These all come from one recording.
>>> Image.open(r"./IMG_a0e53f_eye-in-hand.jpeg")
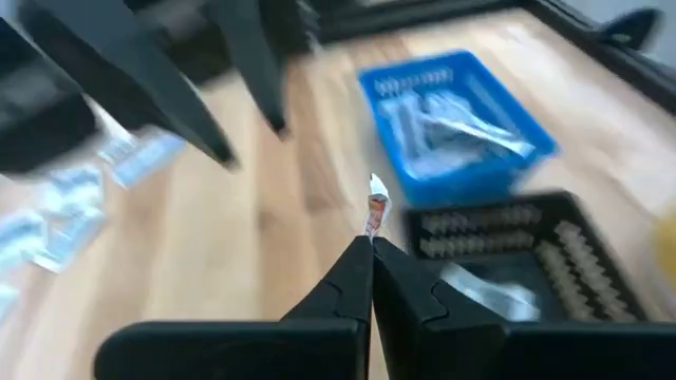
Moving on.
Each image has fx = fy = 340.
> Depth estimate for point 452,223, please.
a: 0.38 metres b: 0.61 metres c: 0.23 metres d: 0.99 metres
c
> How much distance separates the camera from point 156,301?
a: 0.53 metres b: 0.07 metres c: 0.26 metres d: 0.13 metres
c
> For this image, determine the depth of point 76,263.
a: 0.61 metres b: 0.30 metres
b
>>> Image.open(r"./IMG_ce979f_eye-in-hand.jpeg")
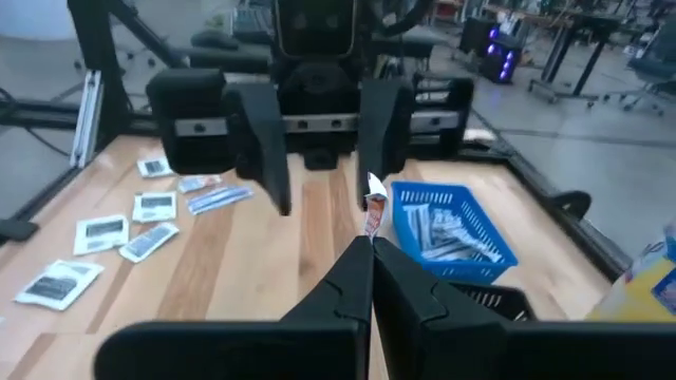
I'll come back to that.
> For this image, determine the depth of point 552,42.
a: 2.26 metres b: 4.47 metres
b
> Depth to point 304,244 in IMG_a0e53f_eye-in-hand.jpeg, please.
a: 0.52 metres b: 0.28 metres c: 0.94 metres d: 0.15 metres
b
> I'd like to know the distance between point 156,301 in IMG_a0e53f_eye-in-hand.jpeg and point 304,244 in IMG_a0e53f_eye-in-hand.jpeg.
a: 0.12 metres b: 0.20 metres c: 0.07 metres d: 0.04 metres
a
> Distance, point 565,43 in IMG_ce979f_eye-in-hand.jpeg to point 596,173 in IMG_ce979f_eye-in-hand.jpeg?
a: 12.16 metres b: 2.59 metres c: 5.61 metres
b
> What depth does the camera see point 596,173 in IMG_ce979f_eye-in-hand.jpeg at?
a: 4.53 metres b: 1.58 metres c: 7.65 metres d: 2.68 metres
d
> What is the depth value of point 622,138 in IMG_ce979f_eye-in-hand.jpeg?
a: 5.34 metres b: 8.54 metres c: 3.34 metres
c
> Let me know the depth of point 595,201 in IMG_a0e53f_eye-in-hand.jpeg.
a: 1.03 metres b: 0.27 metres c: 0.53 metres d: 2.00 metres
b
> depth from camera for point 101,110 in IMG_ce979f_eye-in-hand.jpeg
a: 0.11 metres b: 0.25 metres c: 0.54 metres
c
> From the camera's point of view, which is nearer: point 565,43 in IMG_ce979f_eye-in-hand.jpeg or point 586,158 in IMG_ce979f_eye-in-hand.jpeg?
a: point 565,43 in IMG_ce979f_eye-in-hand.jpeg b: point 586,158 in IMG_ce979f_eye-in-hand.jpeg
b
